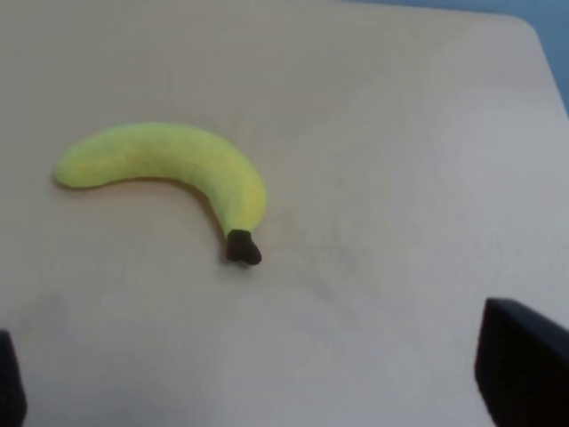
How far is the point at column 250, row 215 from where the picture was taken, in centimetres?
Around 41.8 centimetres.
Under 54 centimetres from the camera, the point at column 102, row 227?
Yes.
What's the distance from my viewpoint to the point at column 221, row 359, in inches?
Around 14.6 inches.
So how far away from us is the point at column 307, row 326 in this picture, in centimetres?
Around 38.9 centimetres.
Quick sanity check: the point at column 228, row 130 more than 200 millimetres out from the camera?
Yes.
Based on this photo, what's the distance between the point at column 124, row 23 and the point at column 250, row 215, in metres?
Around 0.289 metres.
